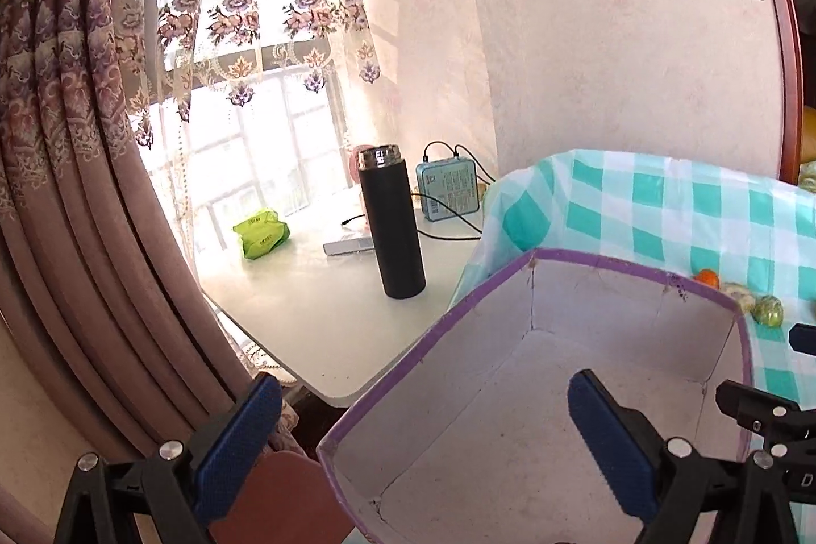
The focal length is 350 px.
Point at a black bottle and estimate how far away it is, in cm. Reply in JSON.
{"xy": [381, 169], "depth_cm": 42.6}
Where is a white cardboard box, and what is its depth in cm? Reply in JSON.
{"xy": [463, 459], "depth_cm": 30.0}
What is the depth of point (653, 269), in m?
0.303
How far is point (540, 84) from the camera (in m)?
0.889
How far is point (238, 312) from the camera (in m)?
0.563
